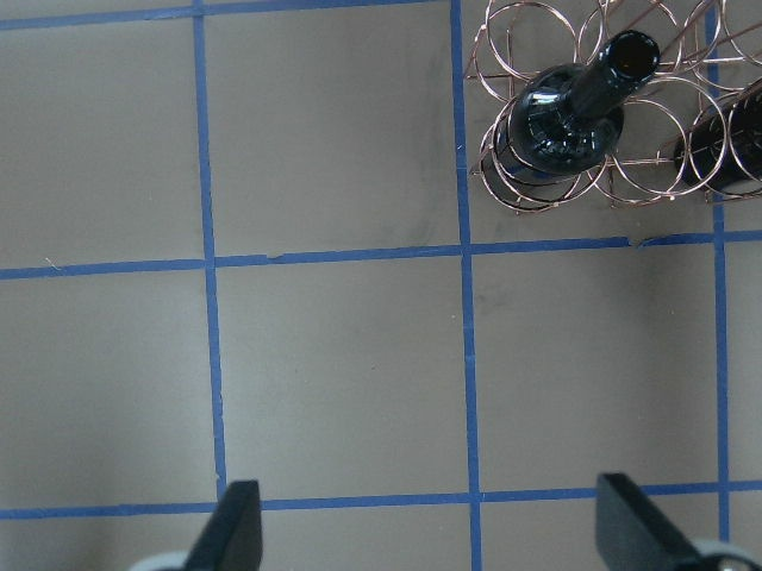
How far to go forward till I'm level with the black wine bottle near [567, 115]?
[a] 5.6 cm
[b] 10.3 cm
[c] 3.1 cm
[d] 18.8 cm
d
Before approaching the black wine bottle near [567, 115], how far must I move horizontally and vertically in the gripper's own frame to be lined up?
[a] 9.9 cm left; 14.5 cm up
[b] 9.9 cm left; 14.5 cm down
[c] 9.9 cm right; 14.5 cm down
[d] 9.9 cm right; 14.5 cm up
d
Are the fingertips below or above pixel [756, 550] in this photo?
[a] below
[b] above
b
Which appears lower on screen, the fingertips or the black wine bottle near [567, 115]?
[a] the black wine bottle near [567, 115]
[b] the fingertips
b
